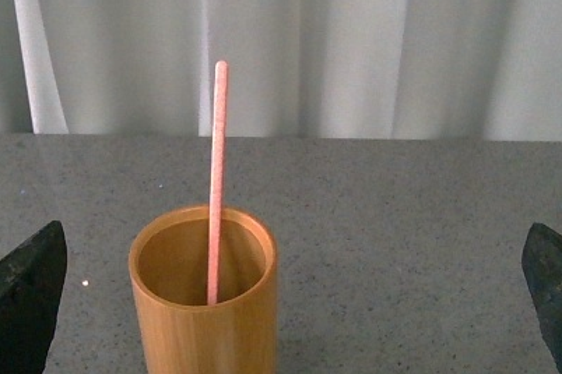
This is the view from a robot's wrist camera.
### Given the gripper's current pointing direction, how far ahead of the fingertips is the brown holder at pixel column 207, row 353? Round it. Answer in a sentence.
The approach depth from the fingertips to the brown holder is about 12 cm.

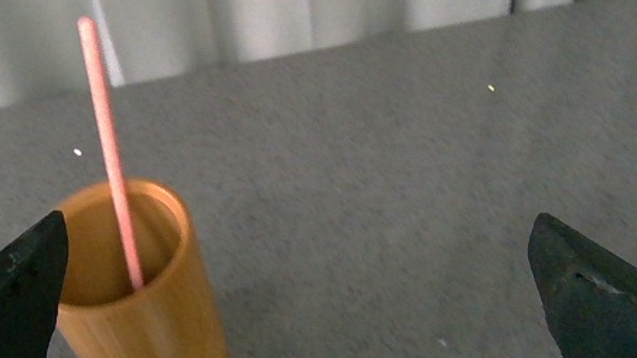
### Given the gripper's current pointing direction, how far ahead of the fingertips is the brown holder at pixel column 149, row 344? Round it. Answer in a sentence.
The approach depth from the fingertips to the brown holder is about 10 cm.

